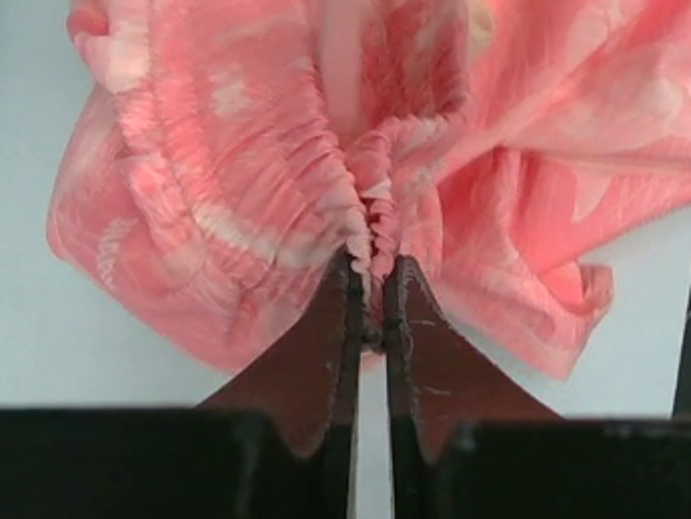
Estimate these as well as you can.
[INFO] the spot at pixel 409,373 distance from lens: 9 cm
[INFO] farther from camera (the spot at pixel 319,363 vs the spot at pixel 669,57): The spot at pixel 669,57
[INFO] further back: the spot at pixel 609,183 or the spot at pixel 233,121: The spot at pixel 609,183
